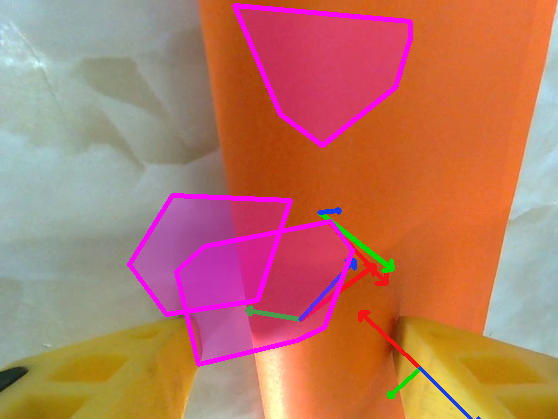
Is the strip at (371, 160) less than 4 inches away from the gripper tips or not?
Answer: yes
